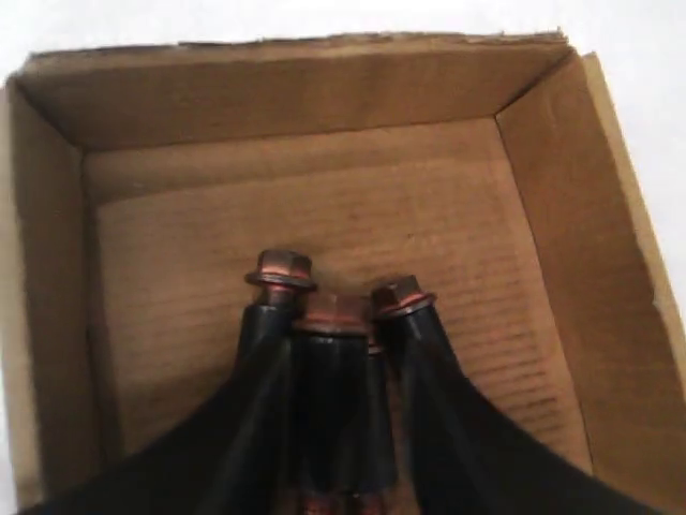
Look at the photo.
Guess how far the box floor @ (482,259) is from the lens.
A. 79 mm
B. 171 mm
C. 36 mm
Answer: B. 171 mm
Guess how far the point at (381,362) is from the lens.
A. 44 mm
B. 78 mm
C. 141 mm
D. 254 mm
Answer: C. 141 mm
Guess how far the point at (590,409) is from the lens.
A. 162 mm
B. 241 mm
Answer: A. 162 mm
Guess how far the point at (264,411) is from the lens.
A. 61 mm
B. 106 mm
C. 184 mm
Answer: B. 106 mm
Guess how far the point at (314,235) is from the lens.
A. 160 mm
B. 299 mm
C. 85 mm
Answer: A. 160 mm
Guess how far the point at (24,288) is from the lens.
A. 108 mm
B. 224 mm
Answer: A. 108 mm
